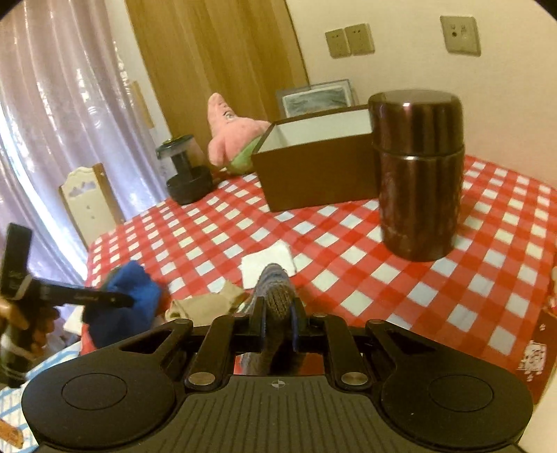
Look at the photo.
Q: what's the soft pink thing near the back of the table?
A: It looks like a pink plush toy.
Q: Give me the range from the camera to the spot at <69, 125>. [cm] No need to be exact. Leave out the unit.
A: 100
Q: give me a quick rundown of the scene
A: A robot's wrist camera looks across a table, with a black gripper in the foreground and another arm's gripper at the left by some crumpled blue material. On the table are some crumpled fabric-like items, an open brown box, a dark shiny cylinder, a pink plush and a clear container with a black base. Curtains hang on the left and wall plates are mounted on the pale wall behind.
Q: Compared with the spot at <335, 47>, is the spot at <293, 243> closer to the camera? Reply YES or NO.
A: YES
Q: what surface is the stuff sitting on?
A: It's on a table covered with a red and white checkered tablecloth.
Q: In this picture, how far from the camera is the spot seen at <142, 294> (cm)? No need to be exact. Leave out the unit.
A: 33
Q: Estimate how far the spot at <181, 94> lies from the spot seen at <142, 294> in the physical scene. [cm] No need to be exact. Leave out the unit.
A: 56
